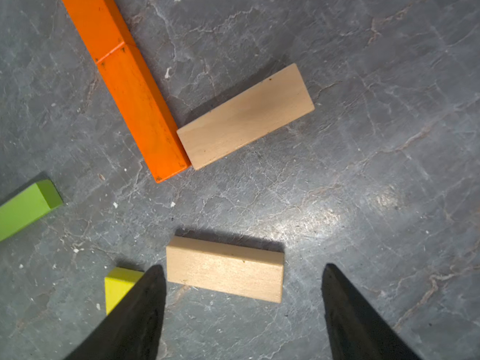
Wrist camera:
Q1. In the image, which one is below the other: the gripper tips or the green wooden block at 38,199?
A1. the gripper tips

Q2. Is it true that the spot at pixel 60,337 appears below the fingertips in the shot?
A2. yes

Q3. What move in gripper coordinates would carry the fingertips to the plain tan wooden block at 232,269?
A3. left by 1.0 cm, down by 7.0 cm and forward by 6.2 cm

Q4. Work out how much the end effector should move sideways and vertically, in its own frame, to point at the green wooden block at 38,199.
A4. left by 17.9 cm and down by 4.5 cm

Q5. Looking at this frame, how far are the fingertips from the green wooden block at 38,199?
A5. 21.2 cm

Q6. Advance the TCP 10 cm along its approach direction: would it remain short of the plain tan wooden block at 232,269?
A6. no

